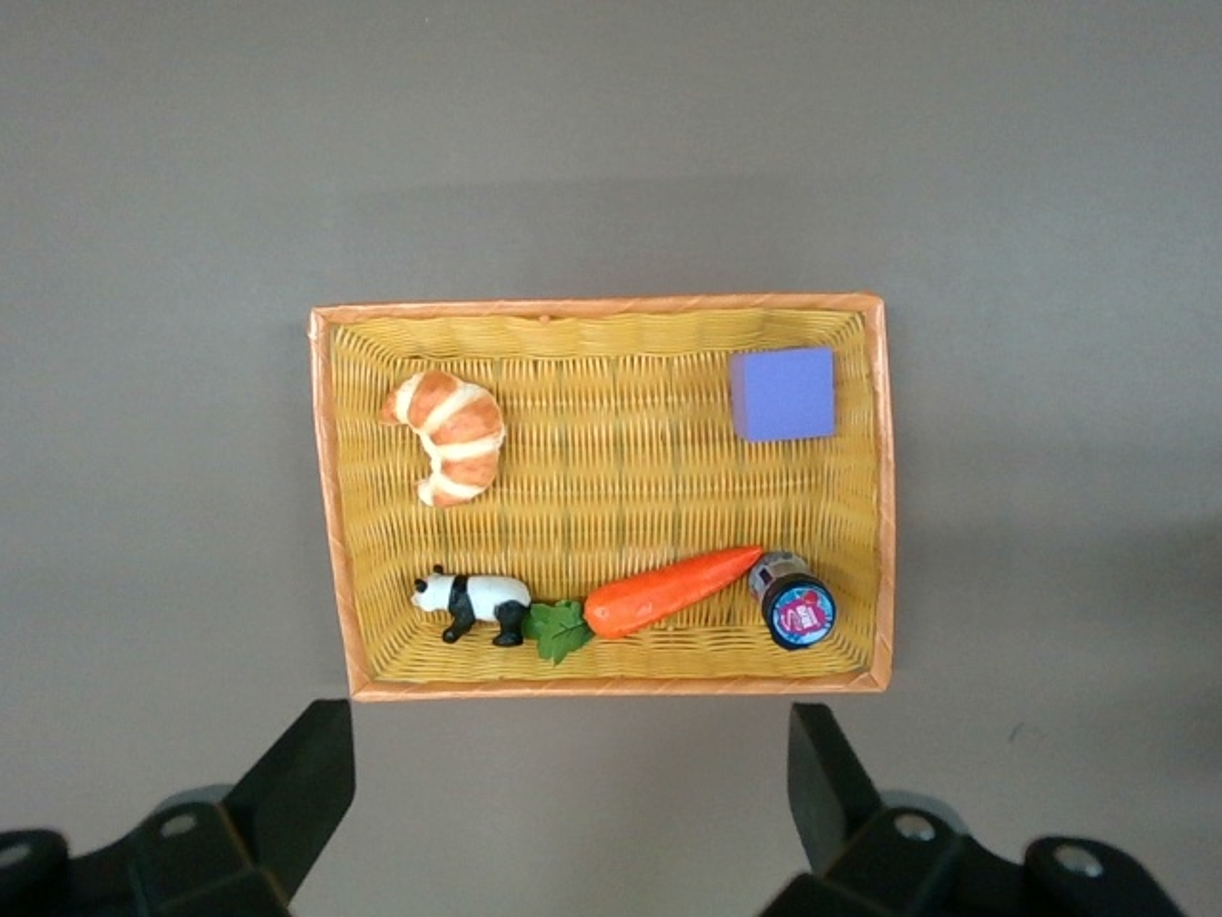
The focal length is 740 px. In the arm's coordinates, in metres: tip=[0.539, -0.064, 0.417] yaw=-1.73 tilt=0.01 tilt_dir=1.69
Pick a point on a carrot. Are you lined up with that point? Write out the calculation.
Carrot: at (625, 606)
Spot straight below the gripper: (608, 498)
Offset right in the image ≈ 0.011 m
Offset up in the image ≈ -0.076 m
Image right, in the arm's axes = (cos(yaw), sin(yaw)) = (cos(-1.73), sin(-1.73)) = (-0.159, -0.987)
Image up, in the arm's axes = (-sin(yaw), cos(yaw)) = (0.987, -0.159)
Move = offset right * image right + offset up * image up = 0.011 * (-0.159, -0.987) + (-0.076) * (0.987, -0.159) = (-0.077, 0.001) m
Goal = tip + move = (0.539, -0.064) + (-0.077, 0.001) = (0.462, -0.063) m
Distance to move = sqrt((-0.077)^2 + 0.001^2) = 0.077 m
Lined up (within 0.02 m)? 0.077 >= 0.02, so no
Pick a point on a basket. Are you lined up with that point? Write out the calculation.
Basket: at (631, 476)
Spot straight below the gripper: (608, 498)
Offset right in the image ≈ 0.018 m
Offset up in the image ≈ 0.017 m
Image right, in the arm's axes = (cos(yaw), sin(yaw)) = (cos(-1.73), sin(-1.73)) = (-0.159, -0.987)
Image up, in the arm's axes = (-sin(yaw), cos(yaw)) = (0.987, -0.159)
Move = offset right * image right + offset up * image up = 0.018 * (-0.159, -0.987) + 0.017 * (0.987, -0.159) = (0.014, -0.020) m
Goal = tip + move = (0.539, -0.064) + (0.014, -0.020) = (0.553, -0.084) m
Distance to move = sqrt(0.014^2 + (-0.020)^2) = 0.024 m
Lined up (within 0.02 m)? 0.024 >= 0.02, so no
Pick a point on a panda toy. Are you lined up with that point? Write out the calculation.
Panda toy: at (499, 600)
Spot straight below the gripper: (608, 498)
Offset right in the image ≈ -0.084 m
Offset up in the image ≈ -0.072 m
Image right, in the arm's axes = (cos(yaw), sin(yaw)) = (cos(-1.73), sin(-1.73)) = (-0.159, -0.987)
Image up, in the arm's axes = (-sin(yaw), cos(yaw)) = (0.987, -0.159)
Move = offset right * image right + offset up * image up = -0.084 * (-0.159, -0.987) + (-0.072) * (0.987, -0.159) = (-0.058, 0.094) m
Goal = tip + move = (0.539, -0.064) + (-0.058, 0.094) = (0.481, 0.030) m
Distance to move = sqrt((-0.058)^2 + 0.094^2) = 0.110 m
Lined up (within 0.02 m)? 0.110 >= 0.02, so no
